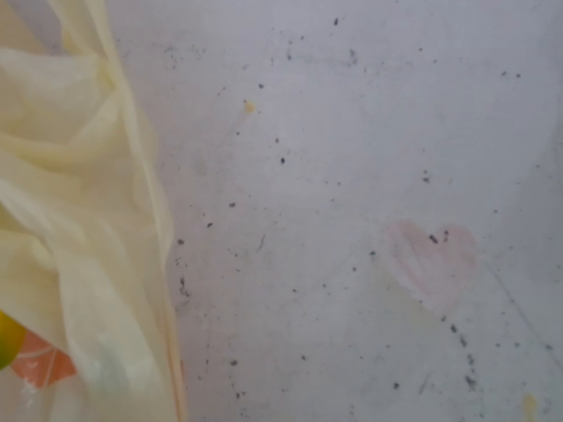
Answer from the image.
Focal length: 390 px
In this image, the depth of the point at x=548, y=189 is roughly 18.9 cm.
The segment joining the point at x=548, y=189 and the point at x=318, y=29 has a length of 10.8 cm.
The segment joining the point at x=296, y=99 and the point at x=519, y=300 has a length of 11.0 cm.
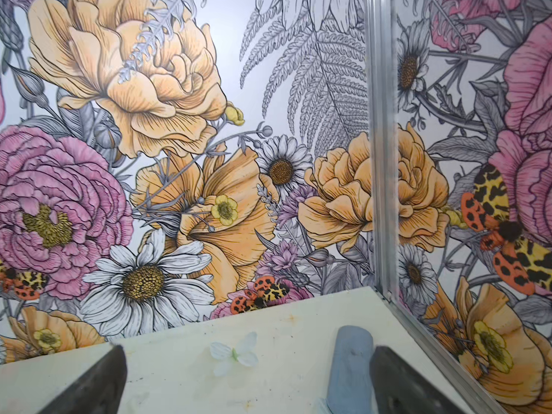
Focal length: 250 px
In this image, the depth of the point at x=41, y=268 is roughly 50.1 cm.
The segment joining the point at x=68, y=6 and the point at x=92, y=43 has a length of 6.0 cm.
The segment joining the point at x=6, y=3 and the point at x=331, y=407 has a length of 79.9 cm.
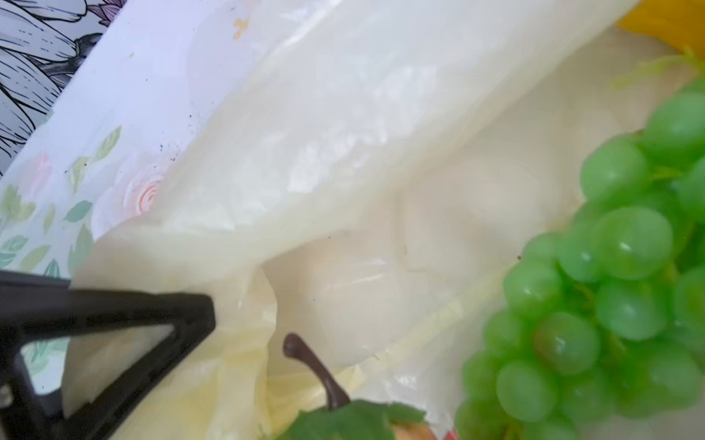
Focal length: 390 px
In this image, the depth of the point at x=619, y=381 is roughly 11.0 cm.
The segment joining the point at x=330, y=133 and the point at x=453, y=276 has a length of 10.1 cm.
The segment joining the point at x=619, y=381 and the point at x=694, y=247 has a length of 4.1 cm.
